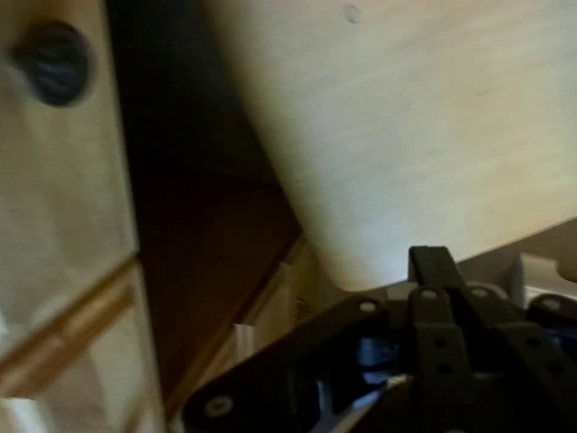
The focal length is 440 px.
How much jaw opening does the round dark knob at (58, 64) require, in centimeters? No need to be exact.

3 centimeters

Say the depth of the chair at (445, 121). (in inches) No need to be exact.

16 inches

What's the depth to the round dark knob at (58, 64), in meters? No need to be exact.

0.16 meters

